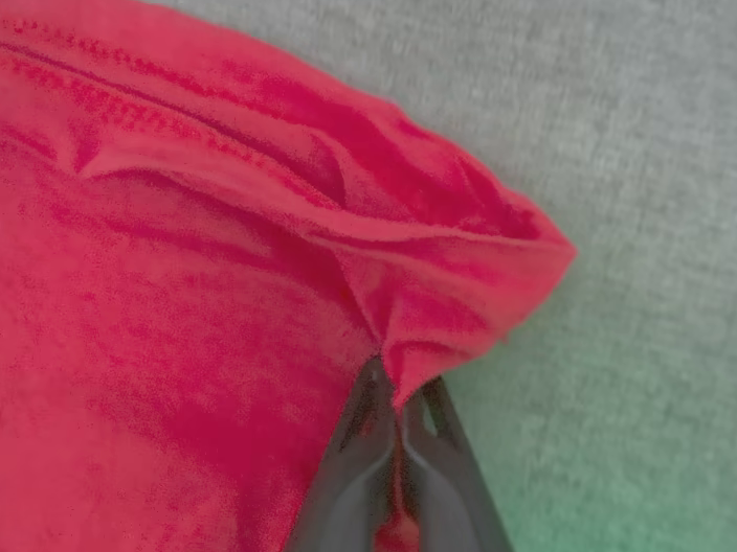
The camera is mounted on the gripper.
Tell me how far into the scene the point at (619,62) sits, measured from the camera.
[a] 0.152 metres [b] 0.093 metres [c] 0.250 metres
b
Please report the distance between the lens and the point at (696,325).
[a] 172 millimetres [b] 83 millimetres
b
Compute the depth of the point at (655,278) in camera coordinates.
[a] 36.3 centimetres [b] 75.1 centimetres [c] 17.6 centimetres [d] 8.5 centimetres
d
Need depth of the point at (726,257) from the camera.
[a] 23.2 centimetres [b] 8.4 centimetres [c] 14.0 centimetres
b
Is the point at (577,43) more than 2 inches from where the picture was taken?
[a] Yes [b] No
a
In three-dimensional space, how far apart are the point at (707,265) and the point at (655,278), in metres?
0.009 metres.
